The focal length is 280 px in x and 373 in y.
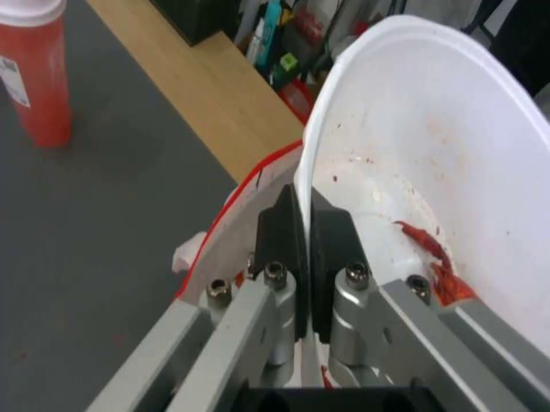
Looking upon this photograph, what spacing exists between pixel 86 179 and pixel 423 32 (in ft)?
1.500

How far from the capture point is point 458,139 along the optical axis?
19.4 cm

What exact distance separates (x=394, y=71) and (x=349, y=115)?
33 millimetres

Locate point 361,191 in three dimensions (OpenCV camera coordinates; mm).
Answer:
(62, -6, 202)

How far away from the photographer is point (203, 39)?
653mm

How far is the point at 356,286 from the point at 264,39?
0.969 m

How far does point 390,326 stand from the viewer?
0.240ft

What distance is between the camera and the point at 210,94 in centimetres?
60.3

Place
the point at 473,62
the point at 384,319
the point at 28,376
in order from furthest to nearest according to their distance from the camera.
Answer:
the point at 28,376 → the point at 473,62 → the point at 384,319

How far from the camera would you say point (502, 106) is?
176 mm

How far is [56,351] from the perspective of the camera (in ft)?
1.084

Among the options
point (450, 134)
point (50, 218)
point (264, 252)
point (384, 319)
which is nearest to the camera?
point (384, 319)

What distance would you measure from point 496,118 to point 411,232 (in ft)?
0.248

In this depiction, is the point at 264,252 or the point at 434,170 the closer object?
the point at 264,252

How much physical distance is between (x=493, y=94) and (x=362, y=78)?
0.281ft

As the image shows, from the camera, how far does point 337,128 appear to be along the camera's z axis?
18.1 centimetres

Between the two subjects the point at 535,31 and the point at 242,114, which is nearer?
the point at 242,114

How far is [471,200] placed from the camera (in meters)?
0.200

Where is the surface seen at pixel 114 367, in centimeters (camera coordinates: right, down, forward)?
(-20.5, 15.6, 34.9)

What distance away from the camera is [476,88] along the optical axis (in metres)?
0.176

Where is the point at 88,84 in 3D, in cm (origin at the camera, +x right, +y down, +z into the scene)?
(-32.8, -15.6, 48.3)

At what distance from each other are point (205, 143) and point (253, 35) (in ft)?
1.669

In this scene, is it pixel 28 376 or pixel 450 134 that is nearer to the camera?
pixel 450 134
